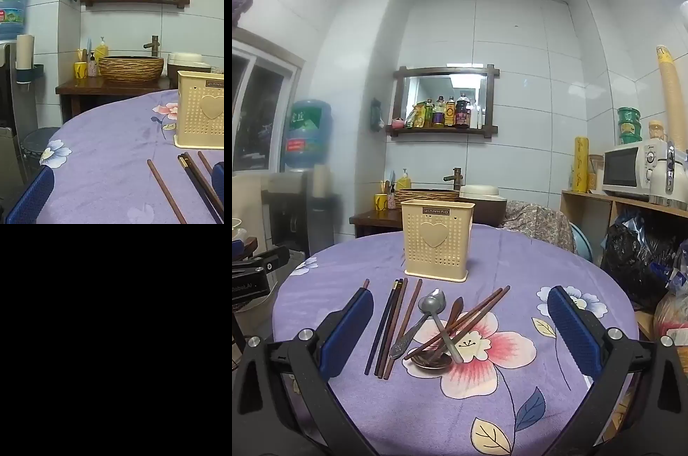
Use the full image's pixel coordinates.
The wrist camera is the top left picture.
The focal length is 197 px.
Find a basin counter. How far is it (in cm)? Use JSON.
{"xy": [128, 73], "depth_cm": 99.3}
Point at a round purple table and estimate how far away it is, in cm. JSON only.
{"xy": [107, 182], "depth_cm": 29.2}
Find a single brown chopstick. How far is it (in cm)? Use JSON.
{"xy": [180, 218], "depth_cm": 22.2}
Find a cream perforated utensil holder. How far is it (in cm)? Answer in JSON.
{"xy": [210, 112], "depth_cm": 36.9}
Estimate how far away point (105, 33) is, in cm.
133.4
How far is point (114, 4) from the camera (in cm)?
126.8
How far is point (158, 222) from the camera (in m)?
0.22
